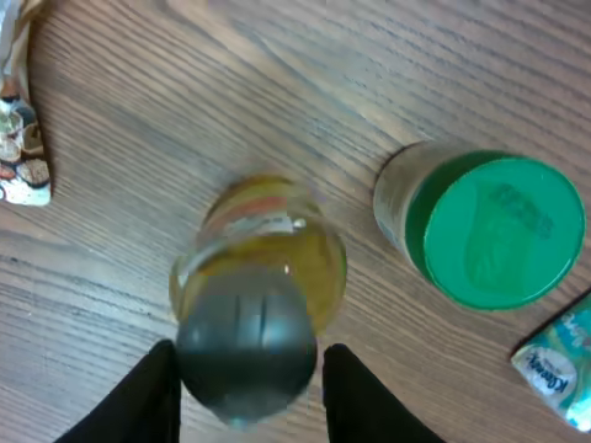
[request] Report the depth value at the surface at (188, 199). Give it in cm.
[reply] 23.9 cm.
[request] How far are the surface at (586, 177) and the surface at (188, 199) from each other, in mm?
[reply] 240 mm.
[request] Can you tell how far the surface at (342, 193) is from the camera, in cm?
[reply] 24.4 cm.
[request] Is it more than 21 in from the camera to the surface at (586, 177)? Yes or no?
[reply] No.
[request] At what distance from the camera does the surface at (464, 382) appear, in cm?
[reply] 28.4 cm.
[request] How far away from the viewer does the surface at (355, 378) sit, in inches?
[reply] 3.0 in.
